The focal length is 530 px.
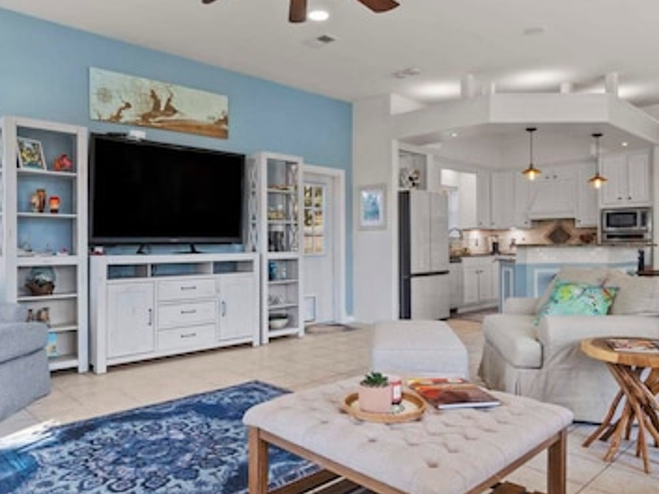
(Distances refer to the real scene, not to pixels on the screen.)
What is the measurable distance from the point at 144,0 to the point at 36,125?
126 centimetres

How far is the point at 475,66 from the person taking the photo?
5.58m

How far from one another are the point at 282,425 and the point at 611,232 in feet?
23.8

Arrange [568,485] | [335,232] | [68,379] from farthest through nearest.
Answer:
1. [335,232]
2. [68,379]
3. [568,485]

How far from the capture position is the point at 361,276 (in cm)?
692

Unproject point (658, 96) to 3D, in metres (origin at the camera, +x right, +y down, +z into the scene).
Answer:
(4.15, -1.91, 6.71)

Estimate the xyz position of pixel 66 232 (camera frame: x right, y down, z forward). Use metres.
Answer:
(-2.24, -0.13, 4.55)

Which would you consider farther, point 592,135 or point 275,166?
point 592,135

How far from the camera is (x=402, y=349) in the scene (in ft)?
10.3

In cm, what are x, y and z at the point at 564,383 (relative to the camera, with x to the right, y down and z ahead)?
(138, 80, 314)

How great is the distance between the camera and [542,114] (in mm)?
5554

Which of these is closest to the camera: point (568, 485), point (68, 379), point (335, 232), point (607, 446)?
point (568, 485)

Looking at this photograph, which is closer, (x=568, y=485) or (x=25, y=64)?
(x=568, y=485)

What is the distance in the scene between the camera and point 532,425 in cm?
183

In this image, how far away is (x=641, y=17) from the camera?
171 inches

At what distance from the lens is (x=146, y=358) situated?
15.1ft

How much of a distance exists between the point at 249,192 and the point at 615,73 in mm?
4134

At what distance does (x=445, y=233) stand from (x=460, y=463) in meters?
5.81

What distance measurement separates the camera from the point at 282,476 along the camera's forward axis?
2.48m

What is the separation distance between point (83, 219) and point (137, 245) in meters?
0.58

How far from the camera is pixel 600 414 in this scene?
3.11m

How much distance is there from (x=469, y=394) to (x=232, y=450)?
132cm
